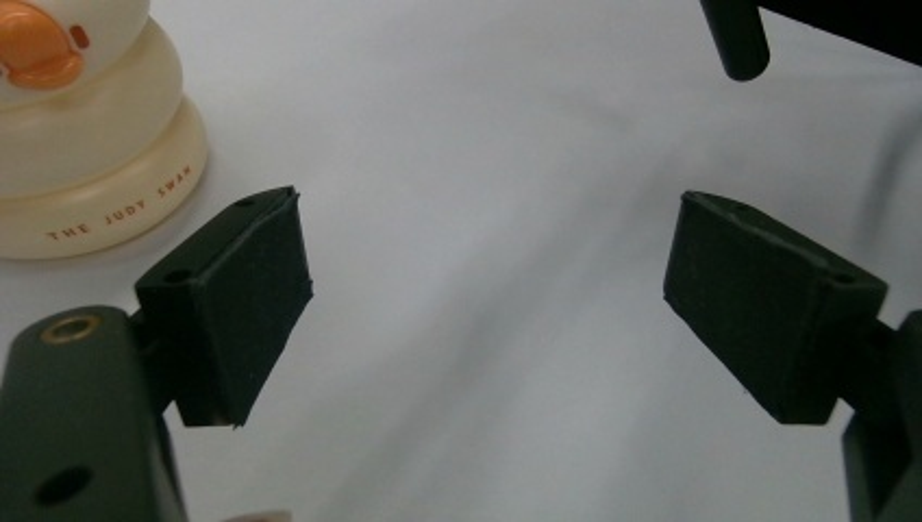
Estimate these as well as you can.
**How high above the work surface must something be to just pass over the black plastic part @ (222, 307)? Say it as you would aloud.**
Ten centimetres.

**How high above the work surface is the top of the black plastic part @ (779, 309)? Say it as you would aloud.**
Eleven centimetres.

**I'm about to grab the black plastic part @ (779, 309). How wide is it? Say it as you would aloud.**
Four centimetres.

